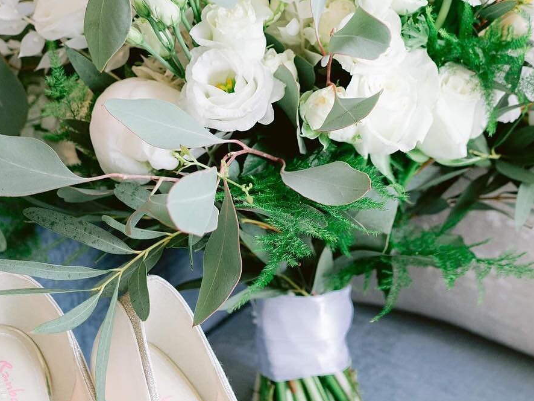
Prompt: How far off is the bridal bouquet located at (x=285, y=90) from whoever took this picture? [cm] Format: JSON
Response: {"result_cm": 62.5}

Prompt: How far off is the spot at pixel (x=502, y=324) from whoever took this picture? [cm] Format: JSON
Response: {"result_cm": 83.6}

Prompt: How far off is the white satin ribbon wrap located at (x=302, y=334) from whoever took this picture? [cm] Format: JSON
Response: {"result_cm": 74.3}

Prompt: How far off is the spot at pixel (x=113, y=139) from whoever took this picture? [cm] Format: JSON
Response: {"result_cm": 61.4}

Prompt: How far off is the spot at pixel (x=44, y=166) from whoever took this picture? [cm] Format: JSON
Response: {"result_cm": 59.1}

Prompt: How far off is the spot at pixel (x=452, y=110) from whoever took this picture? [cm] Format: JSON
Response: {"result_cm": 64.6}

